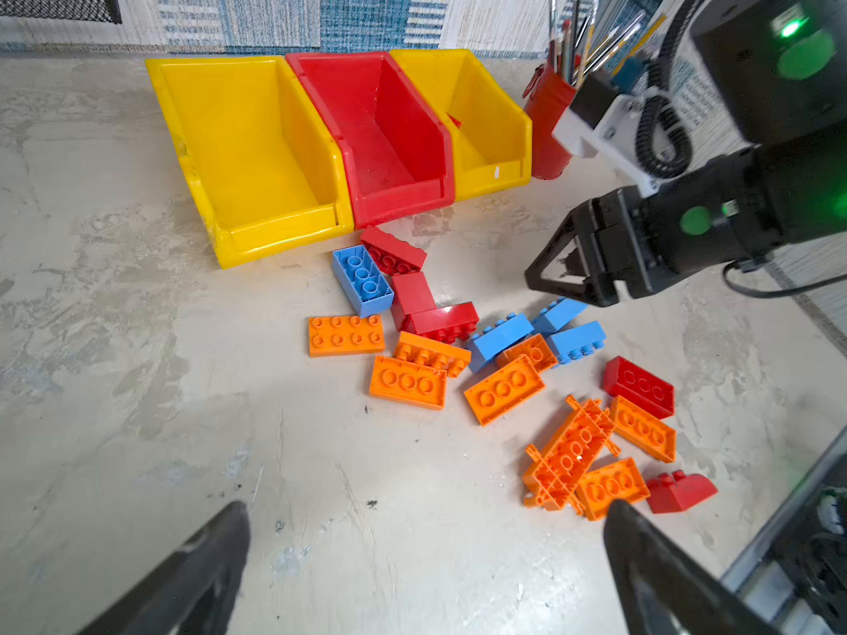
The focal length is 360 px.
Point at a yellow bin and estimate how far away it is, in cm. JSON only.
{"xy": [254, 143], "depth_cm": 39.9}
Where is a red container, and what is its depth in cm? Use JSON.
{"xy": [390, 135], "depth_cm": 45.0}
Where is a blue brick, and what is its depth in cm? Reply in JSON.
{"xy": [355, 268], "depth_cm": 33.3}
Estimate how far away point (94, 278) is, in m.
0.291
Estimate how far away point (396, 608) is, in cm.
24.1
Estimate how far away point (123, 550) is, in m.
0.220
